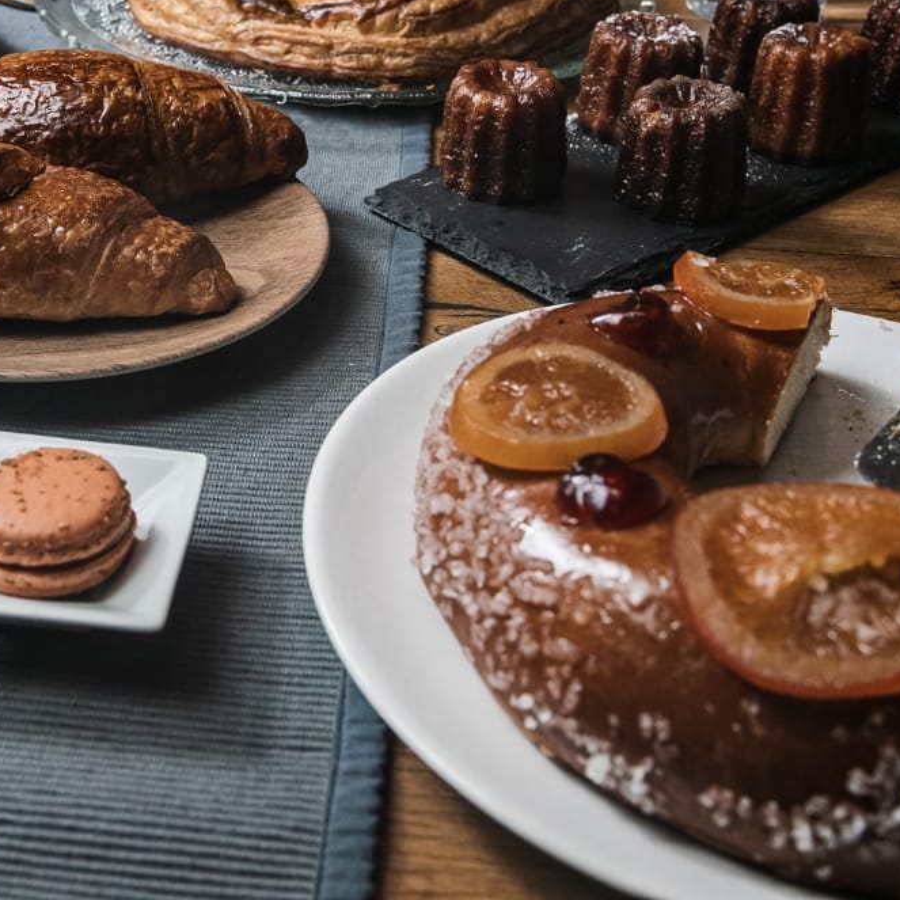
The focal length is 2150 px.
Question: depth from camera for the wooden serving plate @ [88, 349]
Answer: It's about 75 cm away.

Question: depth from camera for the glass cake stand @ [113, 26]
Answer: It's about 99 cm away.

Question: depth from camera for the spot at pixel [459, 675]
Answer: It's about 61 cm away.

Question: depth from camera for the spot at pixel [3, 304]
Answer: It's about 76 cm away.

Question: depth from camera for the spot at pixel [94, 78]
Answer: It's about 84 cm away.

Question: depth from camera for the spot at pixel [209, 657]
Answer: It's about 64 cm away.

